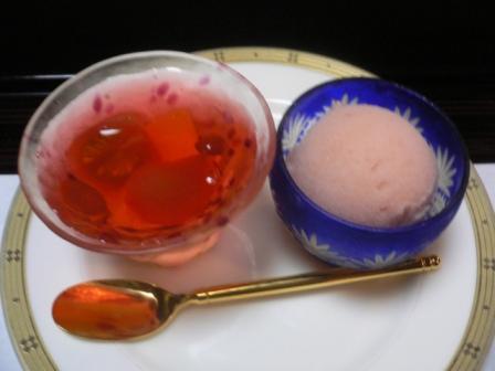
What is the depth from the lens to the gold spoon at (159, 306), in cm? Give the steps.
Edge pixels: (56, 297), (432, 270)
Physical size across the view ≈ 15.6 cm
Apparent size = √((432 − 56)² + (297 − 270)²) = 377 px
Focal length ≈ 500 px
Depth = focal length × physical size / apparent size = 500 × 15.6 / 377 = 20.7 cm
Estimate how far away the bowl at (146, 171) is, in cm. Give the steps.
Edge pixels: (18, 157), (272, 157)
Physical size across the view ≈ 10.8 cm
Apparent size = 272 − 18 = 254 px
Depth = focal length × physical size / apparent size = 500 × 10.8 / 254 = 21.3 cm
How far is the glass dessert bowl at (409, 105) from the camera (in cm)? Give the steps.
Edge pixels: (270, 173), (469, 173)
Physical size across the view ≈ 8.7 cm
Apparent size = 469 − 270 = 199 px
Depth = focal length × physical size / apparent size = 500 × 8.7 / 199 = 21.9 cm
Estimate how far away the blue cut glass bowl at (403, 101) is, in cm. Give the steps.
Edge pixels: (270, 172), (469, 172)
Physical size across the view ≈ 8.7 cm
Apparent size = 469 − 270 = 199 px
Depth = focal length × physical size / apparent size = 500 × 8.7 / 199 = 21.9 cm
